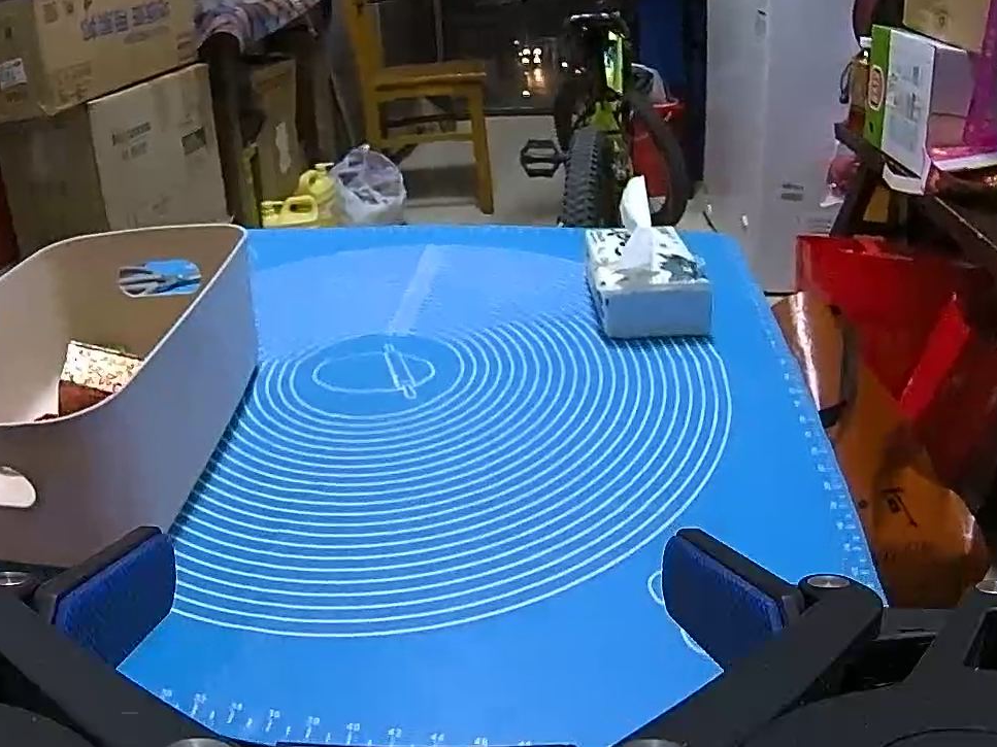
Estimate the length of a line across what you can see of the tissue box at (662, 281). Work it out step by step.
Actual size ≈ 10.1 cm
Opposite edges: (589, 284), (707, 280)
Size in pixels = sqrt((707 - 589)^2 + (284 - 280)^2) = 118 px
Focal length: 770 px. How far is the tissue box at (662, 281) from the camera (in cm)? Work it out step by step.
Distance from the camera = focal length * actual size / size in pixels = 770 * 10.1 / 118 = 65.9 cm
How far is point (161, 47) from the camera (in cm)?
130.7
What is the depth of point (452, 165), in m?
2.81
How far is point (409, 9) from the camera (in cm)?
307.5
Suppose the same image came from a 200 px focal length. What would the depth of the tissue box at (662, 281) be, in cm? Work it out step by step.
Distance from the camera = focal length * actual size / size in pixels = 200 * 10.1 / 118 = 17.1 cm
